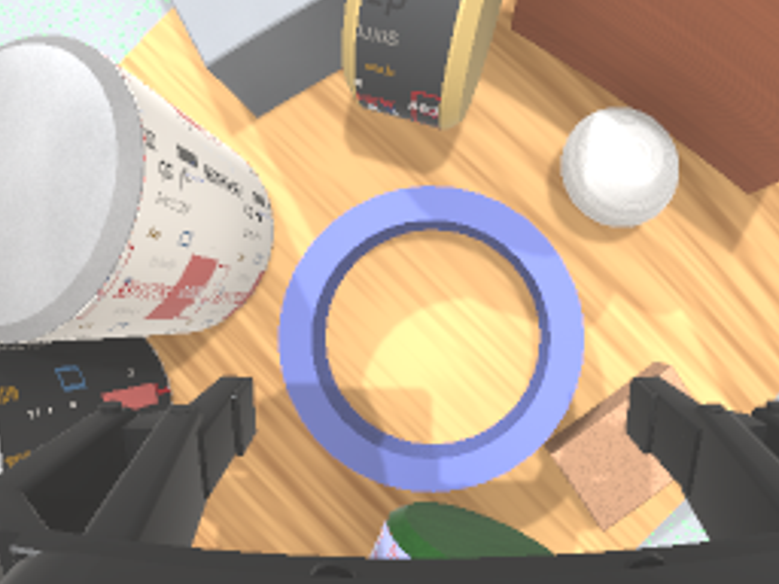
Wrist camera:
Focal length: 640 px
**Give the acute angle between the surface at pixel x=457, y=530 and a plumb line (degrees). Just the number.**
0

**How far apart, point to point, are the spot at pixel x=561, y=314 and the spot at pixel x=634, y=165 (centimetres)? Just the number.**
5.2

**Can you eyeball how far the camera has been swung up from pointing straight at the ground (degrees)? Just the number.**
6

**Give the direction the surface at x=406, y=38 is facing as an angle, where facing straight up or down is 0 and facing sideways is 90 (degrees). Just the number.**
47

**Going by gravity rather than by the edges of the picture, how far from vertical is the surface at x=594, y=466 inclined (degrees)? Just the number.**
90

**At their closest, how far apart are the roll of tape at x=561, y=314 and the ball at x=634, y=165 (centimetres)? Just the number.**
1.6

